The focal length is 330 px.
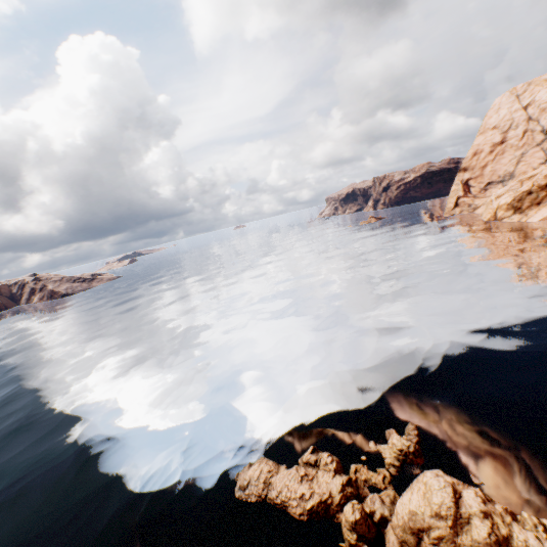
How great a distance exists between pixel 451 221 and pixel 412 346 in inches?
2453

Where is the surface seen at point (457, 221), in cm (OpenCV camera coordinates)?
(4156, -1172, 7540)

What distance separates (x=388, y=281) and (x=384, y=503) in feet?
108

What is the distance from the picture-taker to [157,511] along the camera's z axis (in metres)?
15.9

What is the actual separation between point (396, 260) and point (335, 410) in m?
38.5

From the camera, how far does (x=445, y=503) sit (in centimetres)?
1060

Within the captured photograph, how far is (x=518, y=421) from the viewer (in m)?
16.4

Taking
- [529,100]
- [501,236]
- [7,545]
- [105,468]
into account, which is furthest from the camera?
[529,100]

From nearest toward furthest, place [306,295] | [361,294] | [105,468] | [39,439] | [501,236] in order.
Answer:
1. [105,468]
2. [39,439]
3. [361,294]
4. [306,295]
5. [501,236]

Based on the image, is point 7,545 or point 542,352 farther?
point 542,352

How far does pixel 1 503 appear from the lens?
18.9 meters

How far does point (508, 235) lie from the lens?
52064 millimetres

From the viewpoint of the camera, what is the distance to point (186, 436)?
21.2 meters

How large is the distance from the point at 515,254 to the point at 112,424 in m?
48.3

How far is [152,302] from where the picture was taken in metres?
67.8

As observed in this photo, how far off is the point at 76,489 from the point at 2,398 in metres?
24.5

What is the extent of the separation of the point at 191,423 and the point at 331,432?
980cm

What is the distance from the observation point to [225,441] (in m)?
19.8

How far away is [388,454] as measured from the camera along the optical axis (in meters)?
16.0

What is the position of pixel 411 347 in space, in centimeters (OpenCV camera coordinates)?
(1066, 575, 2572)

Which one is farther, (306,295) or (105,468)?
(306,295)

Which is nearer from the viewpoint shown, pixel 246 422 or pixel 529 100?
pixel 246 422

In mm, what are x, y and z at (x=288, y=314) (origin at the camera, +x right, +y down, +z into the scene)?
(1791, 5048, 40006)
